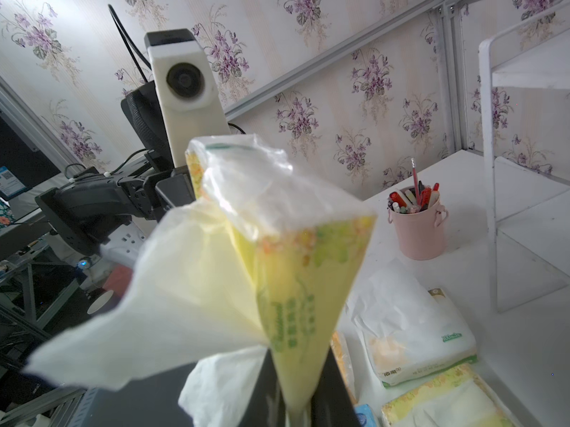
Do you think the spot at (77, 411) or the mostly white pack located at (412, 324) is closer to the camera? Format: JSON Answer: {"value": "mostly white pack located at (412, 324)"}
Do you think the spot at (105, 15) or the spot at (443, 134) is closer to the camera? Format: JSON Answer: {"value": "spot at (105, 15)"}
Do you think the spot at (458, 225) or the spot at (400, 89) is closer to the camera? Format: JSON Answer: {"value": "spot at (458, 225)"}
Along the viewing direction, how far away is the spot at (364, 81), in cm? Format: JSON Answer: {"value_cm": 65.3}
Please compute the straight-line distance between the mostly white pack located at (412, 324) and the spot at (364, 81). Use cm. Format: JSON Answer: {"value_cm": 58.1}
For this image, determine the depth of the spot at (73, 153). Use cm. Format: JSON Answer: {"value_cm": 67.0}
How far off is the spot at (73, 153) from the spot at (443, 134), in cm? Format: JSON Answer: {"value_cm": 107.7}
